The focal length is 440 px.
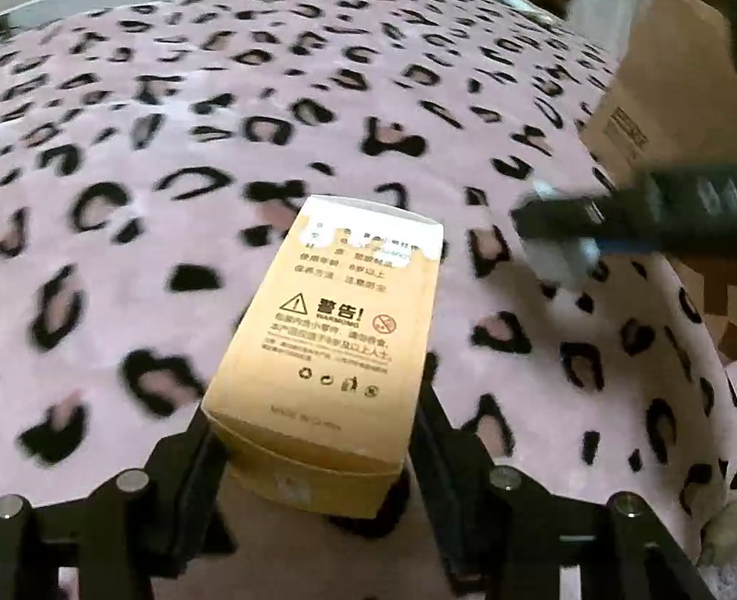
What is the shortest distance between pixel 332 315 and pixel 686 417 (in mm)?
227

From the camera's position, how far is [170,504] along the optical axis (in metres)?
0.069

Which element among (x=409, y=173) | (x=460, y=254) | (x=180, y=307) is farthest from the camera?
(x=409, y=173)

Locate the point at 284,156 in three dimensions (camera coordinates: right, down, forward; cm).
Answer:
(-4.7, -8.2, 23.7)

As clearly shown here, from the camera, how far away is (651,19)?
0.215 metres

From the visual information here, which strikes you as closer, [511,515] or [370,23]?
[511,515]

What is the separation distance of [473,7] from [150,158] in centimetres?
49.1

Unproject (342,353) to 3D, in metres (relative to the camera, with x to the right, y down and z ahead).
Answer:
(-0.006, 0.012, 0.102)

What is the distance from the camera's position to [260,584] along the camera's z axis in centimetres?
12.7

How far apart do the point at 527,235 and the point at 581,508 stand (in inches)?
4.59

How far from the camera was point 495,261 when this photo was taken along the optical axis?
0.226 metres

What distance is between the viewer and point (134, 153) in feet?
0.704

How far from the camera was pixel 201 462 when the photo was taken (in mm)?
84

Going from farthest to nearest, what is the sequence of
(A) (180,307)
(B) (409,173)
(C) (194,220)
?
(B) (409,173) > (C) (194,220) > (A) (180,307)

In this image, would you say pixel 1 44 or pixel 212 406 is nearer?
pixel 212 406

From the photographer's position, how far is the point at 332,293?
111mm

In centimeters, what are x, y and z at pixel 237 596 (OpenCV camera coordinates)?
(-4.2, 10.5, 12.3)

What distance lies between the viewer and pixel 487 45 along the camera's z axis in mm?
398

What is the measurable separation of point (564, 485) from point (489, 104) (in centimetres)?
27.6

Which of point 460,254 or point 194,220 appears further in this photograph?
point 460,254

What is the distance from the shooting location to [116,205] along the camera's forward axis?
19.3cm

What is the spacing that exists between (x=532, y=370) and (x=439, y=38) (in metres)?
0.351
